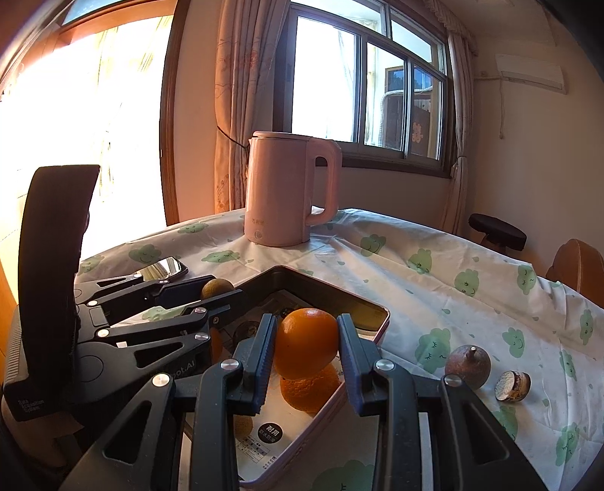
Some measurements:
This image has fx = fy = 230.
| the tin at (372, 308)/the brown stemmed fruit at (467, 366) farther from lens | The tin |
| the point at (345, 201) camera distance | 142.2 centimeters |
| distance the tin at (372, 308) to the point at (138, 155) | 113.9 centimeters |
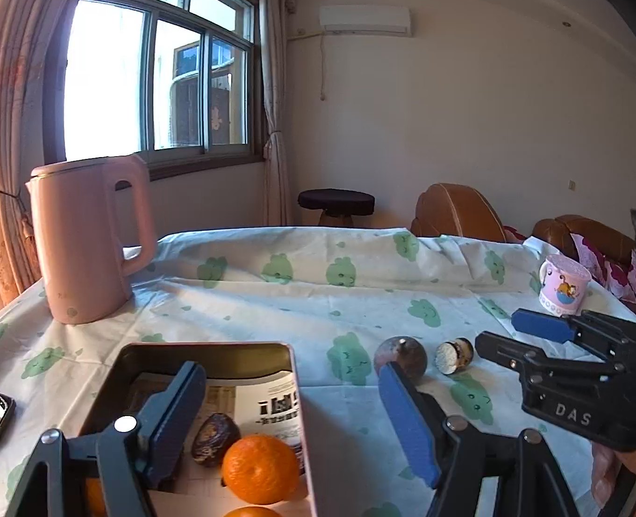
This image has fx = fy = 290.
| the tin box at (281, 408)/the pink kettle at (89, 238) farther from lens | The pink kettle |
| the dark wrinkled fruit at (214, 439) camera distance | 14.9 centimeters |
| distance the pink kettle at (89, 238) to the point at (362, 168) | 241.5 centimeters |
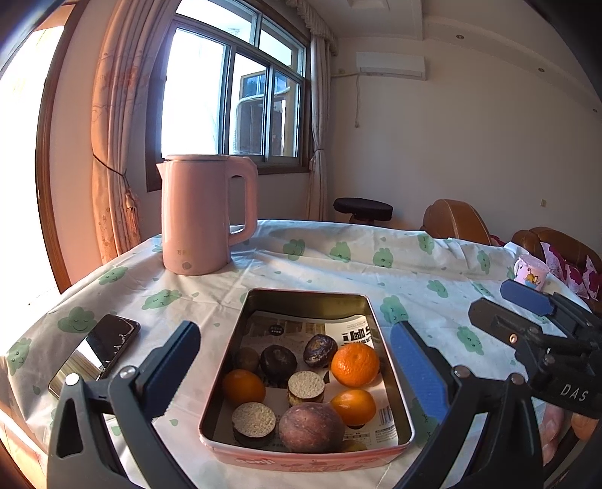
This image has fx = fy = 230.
| the brown passion fruit at (311, 427)/the pink kettle at (205, 214) farther from lens | The pink kettle |
| the point at (376, 236) camera distance | 48.7 centimeters |
| distance the brown passion fruit at (311, 427) to the point at (376, 236) | 43.2 centimeters |
